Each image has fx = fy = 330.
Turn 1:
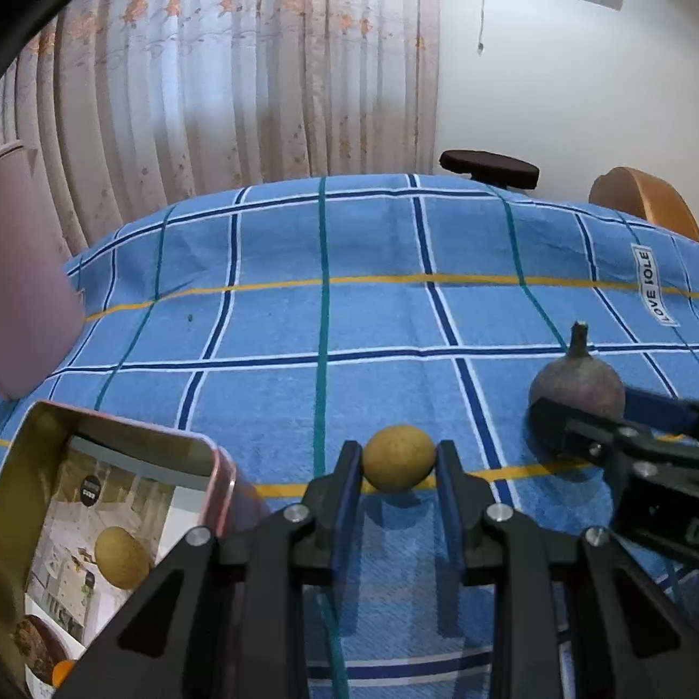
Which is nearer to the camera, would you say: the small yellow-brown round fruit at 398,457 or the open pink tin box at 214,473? open pink tin box
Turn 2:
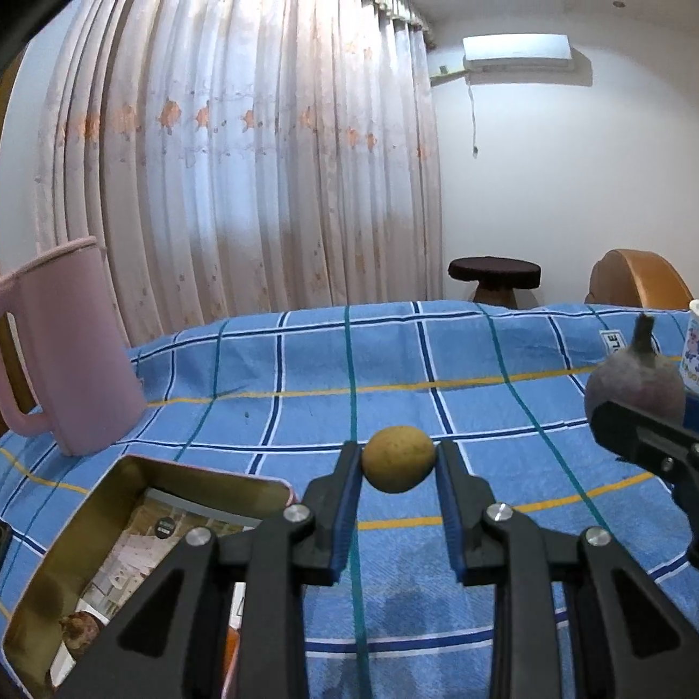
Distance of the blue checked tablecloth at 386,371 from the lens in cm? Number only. 33.0
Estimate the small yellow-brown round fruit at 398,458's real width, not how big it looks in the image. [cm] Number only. 2.6
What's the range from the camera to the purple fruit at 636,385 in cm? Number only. 9.9
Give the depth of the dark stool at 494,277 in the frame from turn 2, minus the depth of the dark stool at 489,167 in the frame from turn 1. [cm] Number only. 32.9
